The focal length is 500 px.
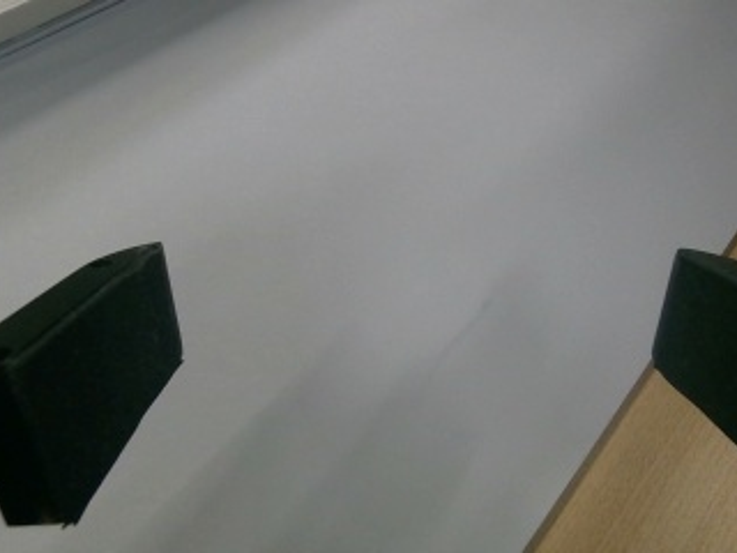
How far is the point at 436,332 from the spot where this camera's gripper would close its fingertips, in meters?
0.035

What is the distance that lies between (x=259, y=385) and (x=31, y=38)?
0.178 metres

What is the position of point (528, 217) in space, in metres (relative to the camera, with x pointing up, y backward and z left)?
(0.019, -0.164, -0.053)

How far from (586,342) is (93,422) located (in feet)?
0.404

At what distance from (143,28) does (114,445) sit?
0.196m

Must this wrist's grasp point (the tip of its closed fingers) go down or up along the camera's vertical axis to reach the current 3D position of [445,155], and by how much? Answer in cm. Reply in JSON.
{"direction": "up", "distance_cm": 4.5}

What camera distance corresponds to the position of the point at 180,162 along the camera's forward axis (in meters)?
0.175

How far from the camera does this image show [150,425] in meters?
0.129

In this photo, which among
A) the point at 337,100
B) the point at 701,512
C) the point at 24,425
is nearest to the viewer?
the point at 24,425

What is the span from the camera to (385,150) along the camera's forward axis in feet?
0.585

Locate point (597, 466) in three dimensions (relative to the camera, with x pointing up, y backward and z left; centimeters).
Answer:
(-4.8, -12.5, -5.8)

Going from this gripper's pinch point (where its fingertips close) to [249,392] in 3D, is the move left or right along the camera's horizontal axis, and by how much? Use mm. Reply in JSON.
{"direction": "left", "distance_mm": 44}

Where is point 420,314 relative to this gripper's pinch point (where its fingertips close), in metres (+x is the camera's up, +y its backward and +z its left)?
(-0.009, -0.034, -0.002)

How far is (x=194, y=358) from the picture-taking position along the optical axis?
0.454ft

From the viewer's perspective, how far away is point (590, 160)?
17.7 centimetres

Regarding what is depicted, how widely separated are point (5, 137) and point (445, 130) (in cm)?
15.8

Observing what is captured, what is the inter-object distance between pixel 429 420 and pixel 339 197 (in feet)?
0.258

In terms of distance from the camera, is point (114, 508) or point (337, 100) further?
point (337, 100)

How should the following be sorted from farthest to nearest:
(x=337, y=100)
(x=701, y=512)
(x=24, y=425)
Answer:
1. (x=337, y=100)
2. (x=701, y=512)
3. (x=24, y=425)

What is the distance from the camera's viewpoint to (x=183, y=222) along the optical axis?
0.162m

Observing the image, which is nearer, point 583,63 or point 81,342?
point 81,342

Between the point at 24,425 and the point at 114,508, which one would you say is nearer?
the point at 24,425

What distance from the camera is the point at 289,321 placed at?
0.144 metres

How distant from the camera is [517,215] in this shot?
165mm

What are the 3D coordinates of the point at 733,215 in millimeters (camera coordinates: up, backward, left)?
(21, -166, -124)

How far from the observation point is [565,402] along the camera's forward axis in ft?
0.435

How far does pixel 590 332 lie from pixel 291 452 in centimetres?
9.0
